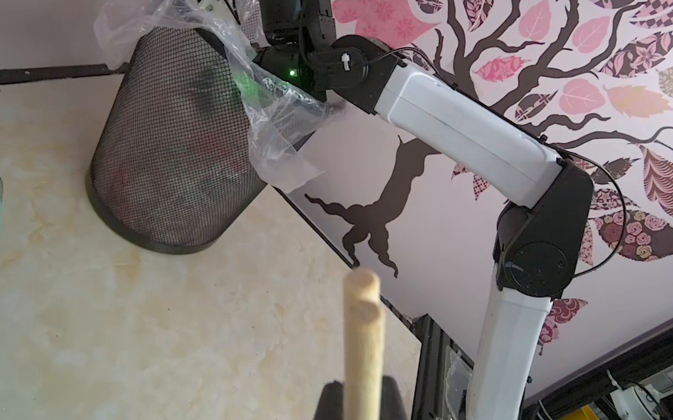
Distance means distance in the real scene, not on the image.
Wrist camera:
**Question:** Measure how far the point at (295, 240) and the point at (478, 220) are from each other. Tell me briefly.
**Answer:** 35.4 centimeters or so.

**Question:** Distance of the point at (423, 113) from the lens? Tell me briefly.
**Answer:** Somewhere near 37.2 centimeters.

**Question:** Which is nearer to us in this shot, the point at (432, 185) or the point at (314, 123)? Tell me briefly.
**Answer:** That's the point at (314, 123).

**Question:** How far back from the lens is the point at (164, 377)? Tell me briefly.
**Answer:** Roughly 41.5 centimeters from the viewpoint.

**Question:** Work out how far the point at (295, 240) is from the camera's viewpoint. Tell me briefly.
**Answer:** Depth: 70.4 centimeters.

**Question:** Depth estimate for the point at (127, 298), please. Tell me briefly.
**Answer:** 43.9 centimeters.

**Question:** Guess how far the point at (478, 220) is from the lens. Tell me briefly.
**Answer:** Somewhere near 74.6 centimeters.

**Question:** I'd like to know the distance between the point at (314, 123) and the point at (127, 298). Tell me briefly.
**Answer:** approx 27.3 centimeters

